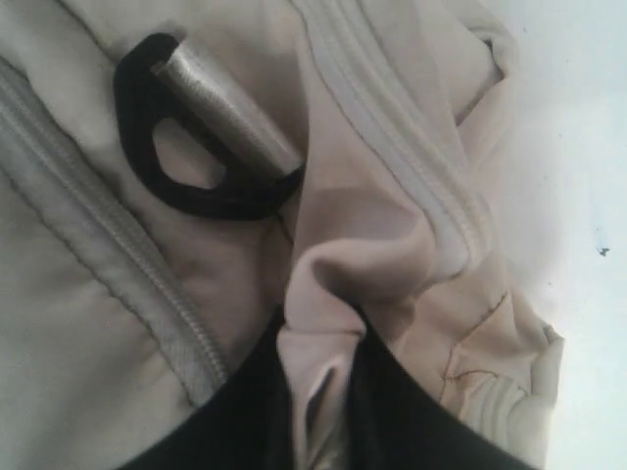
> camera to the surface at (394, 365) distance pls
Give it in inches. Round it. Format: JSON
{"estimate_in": 3}
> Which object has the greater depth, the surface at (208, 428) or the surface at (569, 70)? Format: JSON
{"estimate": "surface at (569, 70)"}
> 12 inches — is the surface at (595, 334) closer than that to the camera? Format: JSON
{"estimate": true}
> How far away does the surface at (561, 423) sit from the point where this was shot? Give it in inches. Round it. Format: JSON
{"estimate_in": 8}
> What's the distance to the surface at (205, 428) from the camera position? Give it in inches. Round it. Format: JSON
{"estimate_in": 3}
